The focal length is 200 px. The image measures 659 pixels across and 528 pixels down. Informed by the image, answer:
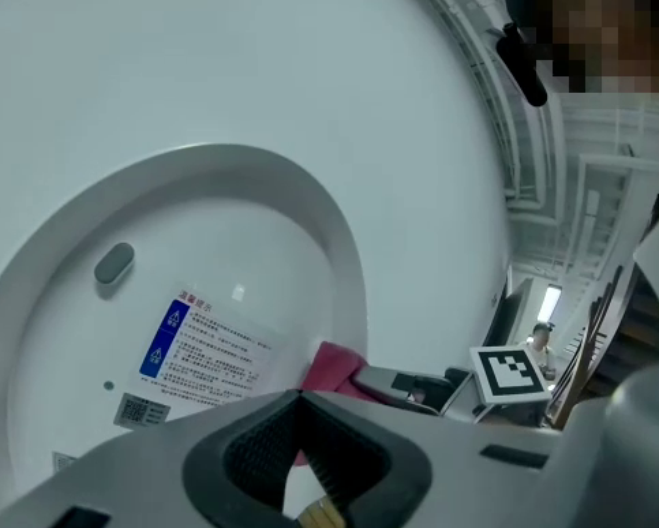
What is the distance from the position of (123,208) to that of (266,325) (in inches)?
7.27

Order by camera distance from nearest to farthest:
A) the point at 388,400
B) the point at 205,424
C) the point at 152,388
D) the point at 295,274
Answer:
the point at 205,424 < the point at 152,388 < the point at 388,400 < the point at 295,274

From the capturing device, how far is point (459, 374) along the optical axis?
0.528 feet

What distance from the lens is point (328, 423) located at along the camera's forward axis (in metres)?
0.074

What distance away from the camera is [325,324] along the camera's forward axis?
0.290 m

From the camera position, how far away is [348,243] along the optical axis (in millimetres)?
280

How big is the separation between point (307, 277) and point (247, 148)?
16.8 centimetres

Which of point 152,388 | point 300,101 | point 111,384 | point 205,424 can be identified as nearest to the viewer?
point 205,424

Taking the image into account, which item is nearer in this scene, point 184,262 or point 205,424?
point 205,424

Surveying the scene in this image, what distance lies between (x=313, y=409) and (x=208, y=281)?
0.156 metres

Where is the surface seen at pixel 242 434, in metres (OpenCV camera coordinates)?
(-0.028, 0.059, 0.052)

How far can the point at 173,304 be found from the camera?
15.3 cm

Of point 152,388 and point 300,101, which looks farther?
point 300,101

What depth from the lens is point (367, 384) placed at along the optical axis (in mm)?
204

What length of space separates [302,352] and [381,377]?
0.361ft

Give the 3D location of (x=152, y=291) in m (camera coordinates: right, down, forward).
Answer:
(-0.153, 0.020, 0.139)

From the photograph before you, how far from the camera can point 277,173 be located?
0.705 ft

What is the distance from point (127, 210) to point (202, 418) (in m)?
0.166

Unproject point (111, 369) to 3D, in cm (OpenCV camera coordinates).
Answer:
(-18.6, 8.6, 10.2)

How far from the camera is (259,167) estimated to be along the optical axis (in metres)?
0.199

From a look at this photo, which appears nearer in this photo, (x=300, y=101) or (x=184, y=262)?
(x=184, y=262)

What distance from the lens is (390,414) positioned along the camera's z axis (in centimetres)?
7.5

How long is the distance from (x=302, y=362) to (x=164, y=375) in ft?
0.565
